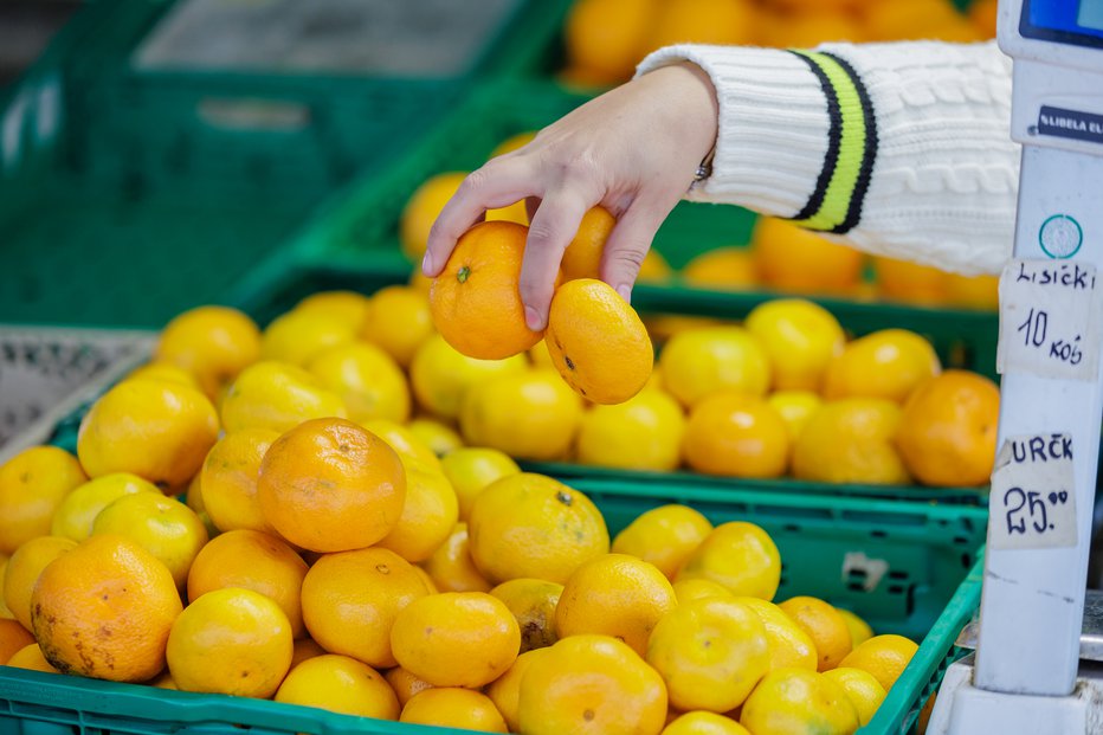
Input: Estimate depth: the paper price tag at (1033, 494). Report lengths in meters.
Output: 0.860 metres.
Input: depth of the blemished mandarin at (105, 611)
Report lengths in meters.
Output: I'd estimate 0.967 metres.
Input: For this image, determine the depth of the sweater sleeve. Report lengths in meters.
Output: I'd say 1.108 metres.
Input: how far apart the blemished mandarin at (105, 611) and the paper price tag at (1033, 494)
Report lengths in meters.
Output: Estimated: 0.422 metres.
